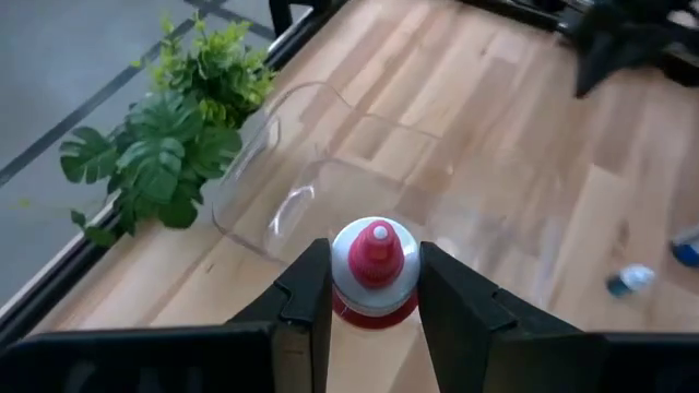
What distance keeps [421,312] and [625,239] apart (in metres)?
0.381

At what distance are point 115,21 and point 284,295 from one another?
2422 millimetres

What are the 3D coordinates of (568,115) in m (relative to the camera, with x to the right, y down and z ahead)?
(0.275, -0.108, 0.446)

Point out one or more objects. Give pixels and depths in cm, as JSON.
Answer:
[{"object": "pink-topped food coloring bottle", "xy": [375, 268], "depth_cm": 9.0}]

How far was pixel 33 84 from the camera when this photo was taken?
5.481 feet

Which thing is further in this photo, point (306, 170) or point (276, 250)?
point (306, 170)

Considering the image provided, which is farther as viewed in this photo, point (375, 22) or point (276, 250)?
point (375, 22)

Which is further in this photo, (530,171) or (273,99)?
(273,99)

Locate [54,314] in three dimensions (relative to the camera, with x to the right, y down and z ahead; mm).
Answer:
(-291, 113, 342)

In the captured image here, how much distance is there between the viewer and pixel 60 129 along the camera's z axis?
155.0 cm

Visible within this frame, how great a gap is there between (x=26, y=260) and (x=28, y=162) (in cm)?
51.4

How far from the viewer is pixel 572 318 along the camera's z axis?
1.089 ft

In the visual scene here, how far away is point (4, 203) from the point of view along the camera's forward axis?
4.536 feet

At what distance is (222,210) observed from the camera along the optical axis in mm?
393

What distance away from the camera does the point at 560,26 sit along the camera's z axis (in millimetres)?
510

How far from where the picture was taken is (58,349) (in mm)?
35

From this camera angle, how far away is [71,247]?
14.23 inches

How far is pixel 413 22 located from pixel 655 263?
0.438 metres
